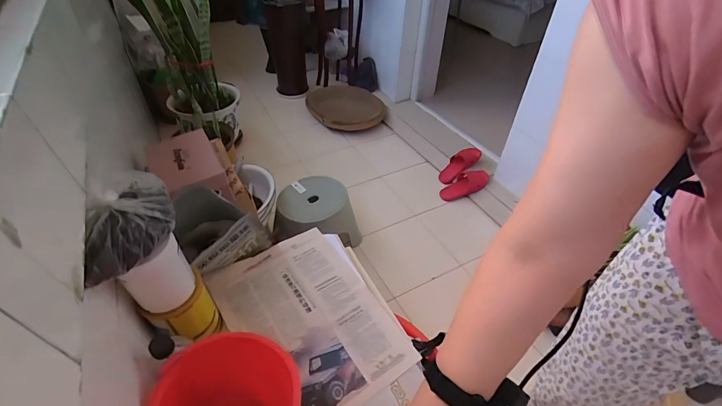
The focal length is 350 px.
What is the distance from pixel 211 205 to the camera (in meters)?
0.800

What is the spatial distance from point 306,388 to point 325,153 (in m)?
1.304

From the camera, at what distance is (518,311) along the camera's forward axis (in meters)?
0.334

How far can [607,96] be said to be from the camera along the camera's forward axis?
0.728 ft

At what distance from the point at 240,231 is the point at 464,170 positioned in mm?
1292

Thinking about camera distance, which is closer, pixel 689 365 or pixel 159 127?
pixel 689 365

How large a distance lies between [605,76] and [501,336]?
0.801ft

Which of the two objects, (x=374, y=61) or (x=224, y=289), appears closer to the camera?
(x=224, y=289)

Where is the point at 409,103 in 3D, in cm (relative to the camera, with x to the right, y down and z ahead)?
(32.6, -67.2, 238.9)

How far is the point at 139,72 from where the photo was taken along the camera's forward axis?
6.136ft

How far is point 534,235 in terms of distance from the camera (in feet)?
1.001

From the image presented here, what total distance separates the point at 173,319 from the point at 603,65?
0.640 metres

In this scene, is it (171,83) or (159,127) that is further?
(159,127)

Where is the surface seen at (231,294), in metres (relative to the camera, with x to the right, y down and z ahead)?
(-0.269, 0.191, 0.734)

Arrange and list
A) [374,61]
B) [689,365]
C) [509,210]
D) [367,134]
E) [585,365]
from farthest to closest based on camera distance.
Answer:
1. [374,61]
2. [367,134]
3. [509,210]
4. [585,365]
5. [689,365]

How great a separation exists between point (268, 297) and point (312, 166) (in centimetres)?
114.6

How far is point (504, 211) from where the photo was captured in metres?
1.569

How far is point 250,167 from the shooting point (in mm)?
1302

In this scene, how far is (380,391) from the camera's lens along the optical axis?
2.033ft

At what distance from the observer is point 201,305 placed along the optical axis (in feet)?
2.086

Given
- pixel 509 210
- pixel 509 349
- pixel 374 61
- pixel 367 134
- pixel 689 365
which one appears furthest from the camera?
pixel 374 61

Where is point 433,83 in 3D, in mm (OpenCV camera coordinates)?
(508, -841, 2485)

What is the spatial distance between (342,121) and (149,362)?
171.2 centimetres
